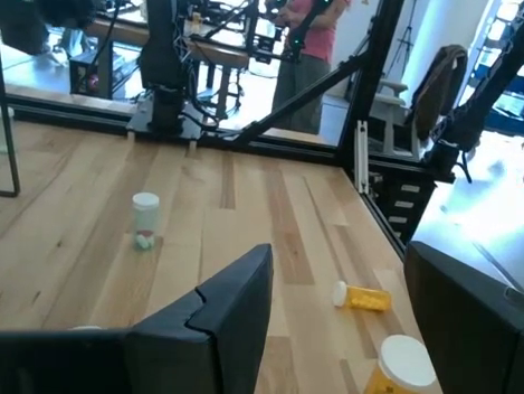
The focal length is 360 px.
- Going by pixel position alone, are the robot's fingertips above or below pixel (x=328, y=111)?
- Below
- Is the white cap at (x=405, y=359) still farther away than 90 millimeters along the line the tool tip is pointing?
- Yes
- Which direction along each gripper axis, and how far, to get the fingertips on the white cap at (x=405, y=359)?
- Right by 6.6 centimeters / down by 15.8 centimeters / forward by 12.2 centimeters
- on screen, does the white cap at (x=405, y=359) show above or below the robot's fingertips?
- Below
